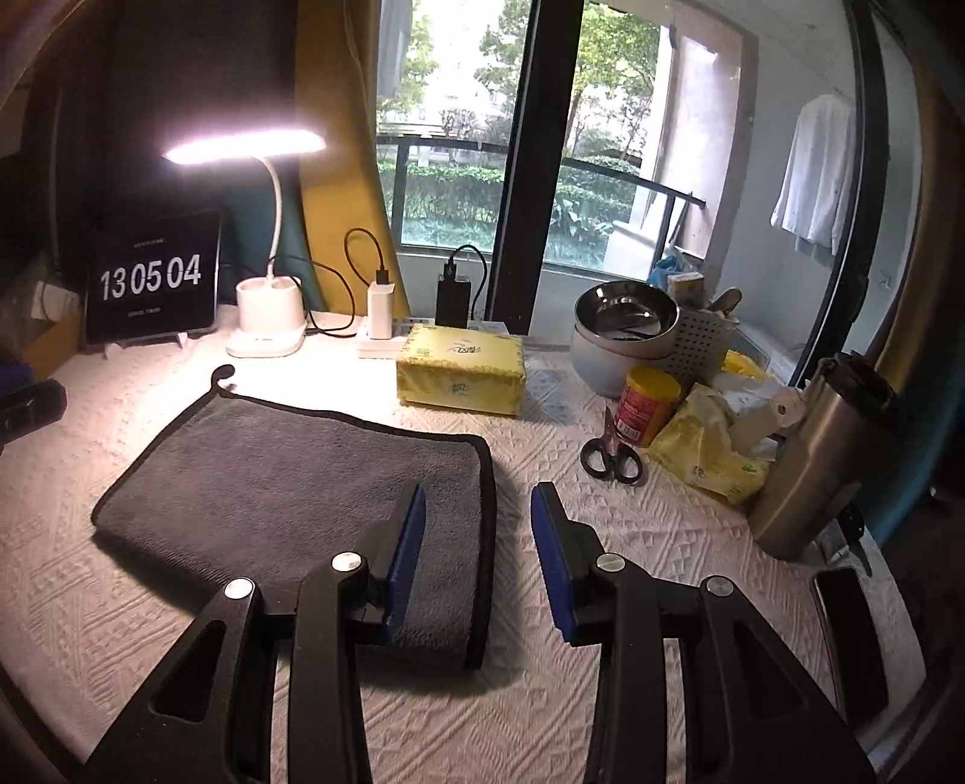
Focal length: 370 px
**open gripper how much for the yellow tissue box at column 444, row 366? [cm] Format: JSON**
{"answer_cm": 11.9}

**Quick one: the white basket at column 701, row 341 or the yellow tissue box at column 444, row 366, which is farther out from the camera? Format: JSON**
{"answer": "white basket"}

